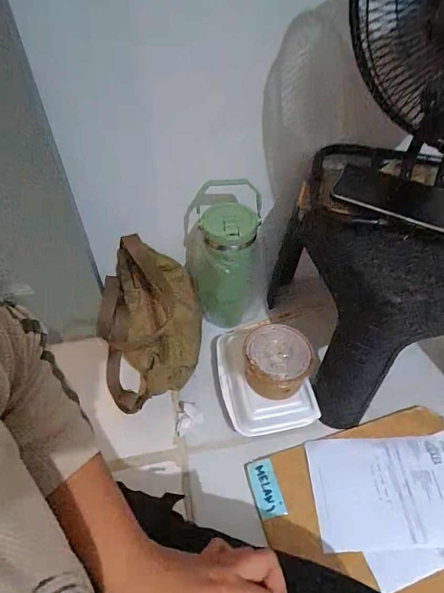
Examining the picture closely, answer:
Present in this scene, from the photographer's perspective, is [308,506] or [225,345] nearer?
[308,506]

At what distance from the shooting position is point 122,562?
268 mm

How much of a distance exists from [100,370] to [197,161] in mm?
394

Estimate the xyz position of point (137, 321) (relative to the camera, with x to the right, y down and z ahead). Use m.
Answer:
(-0.147, 0.043, 0.665)

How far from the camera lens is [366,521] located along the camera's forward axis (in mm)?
524

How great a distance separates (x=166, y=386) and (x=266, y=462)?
0.618ft

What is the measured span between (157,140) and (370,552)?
0.638 metres

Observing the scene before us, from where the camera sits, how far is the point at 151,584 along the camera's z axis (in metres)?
0.264

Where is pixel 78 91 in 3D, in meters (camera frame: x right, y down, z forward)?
(-0.164, -0.235, 0.438)

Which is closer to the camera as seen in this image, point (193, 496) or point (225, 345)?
point (193, 496)

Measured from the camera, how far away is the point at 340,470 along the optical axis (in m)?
0.563

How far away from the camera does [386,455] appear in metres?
0.576

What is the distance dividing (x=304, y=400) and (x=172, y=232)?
48.2 cm

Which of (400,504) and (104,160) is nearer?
(400,504)

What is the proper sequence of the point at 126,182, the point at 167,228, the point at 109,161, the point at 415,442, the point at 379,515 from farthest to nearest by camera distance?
the point at 167,228 → the point at 126,182 → the point at 109,161 → the point at 415,442 → the point at 379,515

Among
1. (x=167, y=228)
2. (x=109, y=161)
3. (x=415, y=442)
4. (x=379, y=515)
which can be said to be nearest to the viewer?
(x=379, y=515)

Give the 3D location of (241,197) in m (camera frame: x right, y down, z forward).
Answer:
(0.033, -0.163, 0.632)

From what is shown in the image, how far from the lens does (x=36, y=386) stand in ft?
1.000

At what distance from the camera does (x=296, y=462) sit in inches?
22.44

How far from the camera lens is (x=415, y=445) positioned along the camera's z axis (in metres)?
0.583

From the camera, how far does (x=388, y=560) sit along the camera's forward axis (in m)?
0.495

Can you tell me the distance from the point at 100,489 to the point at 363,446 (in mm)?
430

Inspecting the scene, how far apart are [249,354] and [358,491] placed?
9.82 inches
